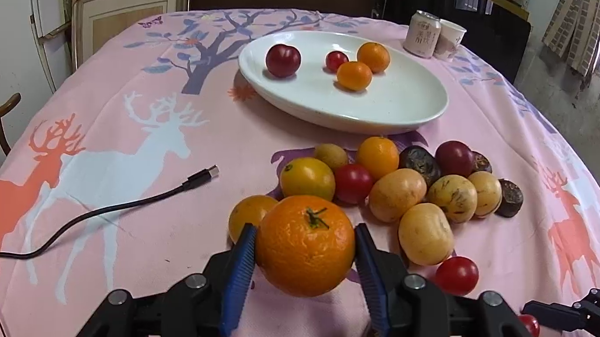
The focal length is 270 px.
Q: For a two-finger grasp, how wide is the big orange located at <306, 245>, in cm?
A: 4.1 cm
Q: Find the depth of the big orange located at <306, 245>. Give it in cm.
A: 9.9 cm
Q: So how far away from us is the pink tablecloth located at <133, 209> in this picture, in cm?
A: 16.6 cm
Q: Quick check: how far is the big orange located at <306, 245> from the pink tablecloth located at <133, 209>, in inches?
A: 5.6 in
